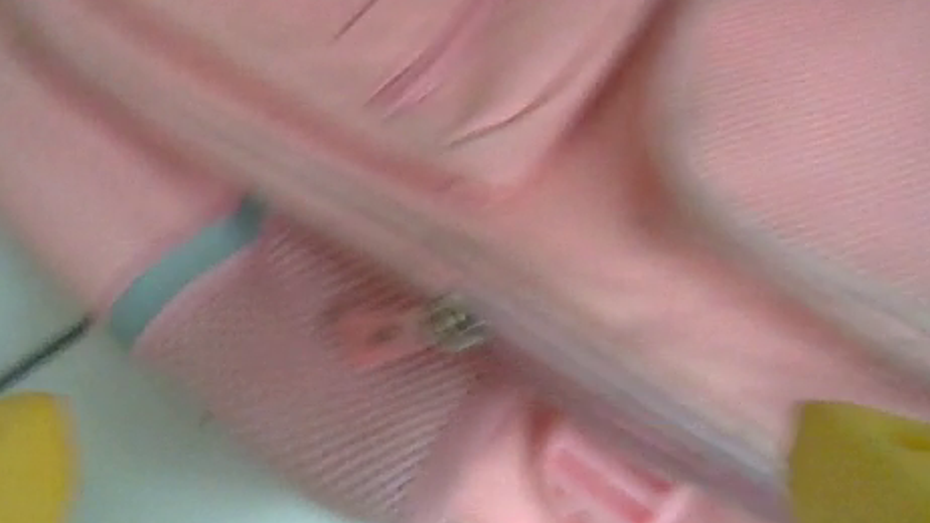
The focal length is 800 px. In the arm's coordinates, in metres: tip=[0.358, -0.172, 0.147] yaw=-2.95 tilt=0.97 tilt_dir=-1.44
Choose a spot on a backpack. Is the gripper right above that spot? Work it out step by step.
Backpack: at (441, 67)
Where the gripper would land: (383, 516)
Gap right in the picture ≈ 0.012 m
Gap up in the picture ≈ 0.107 m
Picture right, in the arm's axes = (cos(yaw), sin(yaw)) = (cos(-2.95), sin(-2.95)) = (-0.982, -0.190)
Picture up, in the arm's axes = (-sin(yaw), cos(yaw)) = (0.190, -0.982)
Move = gap right × picture right + gap up × picture up = 0.012 × (-0.982, -0.190) + 0.107 × (0.190, -0.982) = (0.009, -0.107) m
Goal = tip + move = (0.358, -0.172) + (0.009, -0.107) = (0.367, -0.279) m
Distance to move = √(0.009² + (-0.107)²) = 0.107 m
Lined up (within 0.02 m)? 0.107 ≥ 0.02, so no
